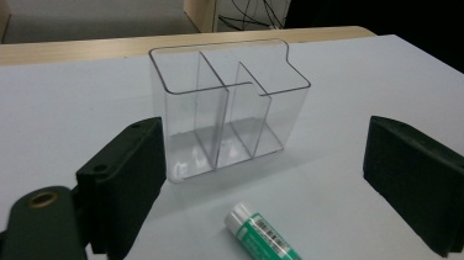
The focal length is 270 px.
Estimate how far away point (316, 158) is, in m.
0.288
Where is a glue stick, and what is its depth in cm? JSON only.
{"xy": [264, 244], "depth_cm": 18.4}
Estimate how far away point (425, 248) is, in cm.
22.9
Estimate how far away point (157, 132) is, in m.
0.087
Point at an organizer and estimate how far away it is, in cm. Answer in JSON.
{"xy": [230, 89], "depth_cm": 19.1}
